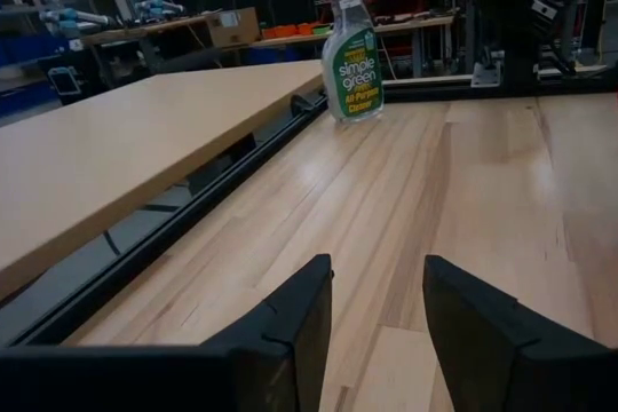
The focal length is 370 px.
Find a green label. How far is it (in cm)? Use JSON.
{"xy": [356, 64], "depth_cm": 63.4}
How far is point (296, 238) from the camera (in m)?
0.38
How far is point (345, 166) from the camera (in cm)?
51.1
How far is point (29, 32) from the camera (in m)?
2.98
